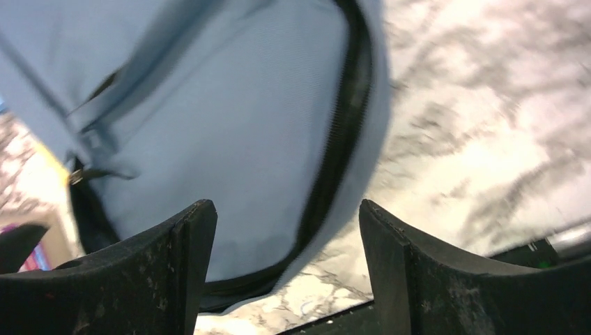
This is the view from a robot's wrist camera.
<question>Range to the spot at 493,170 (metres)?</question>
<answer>approximately 0.232 metres</answer>
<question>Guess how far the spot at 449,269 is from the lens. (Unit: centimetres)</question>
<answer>approximately 6.6 centimetres</answer>
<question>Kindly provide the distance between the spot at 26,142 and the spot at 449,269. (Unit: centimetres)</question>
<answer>approximately 50.6 centimetres</answer>
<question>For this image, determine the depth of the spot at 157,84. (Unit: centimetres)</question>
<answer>approximately 26.5 centimetres</answer>
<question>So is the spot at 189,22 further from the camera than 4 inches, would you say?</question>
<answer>yes</answer>
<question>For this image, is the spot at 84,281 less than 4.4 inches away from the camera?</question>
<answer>yes</answer>
